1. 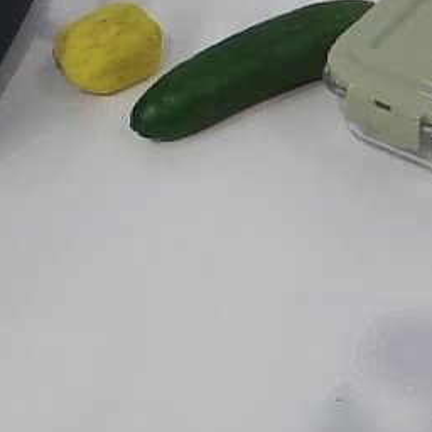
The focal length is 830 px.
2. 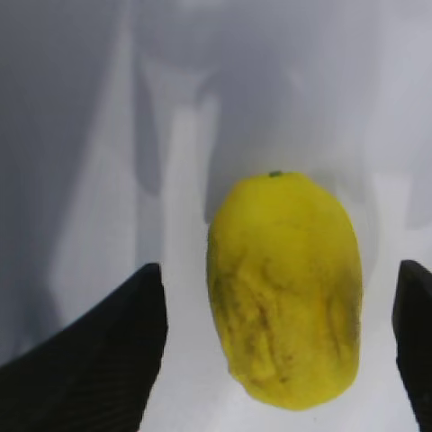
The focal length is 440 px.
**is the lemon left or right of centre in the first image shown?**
left

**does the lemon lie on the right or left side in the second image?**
right

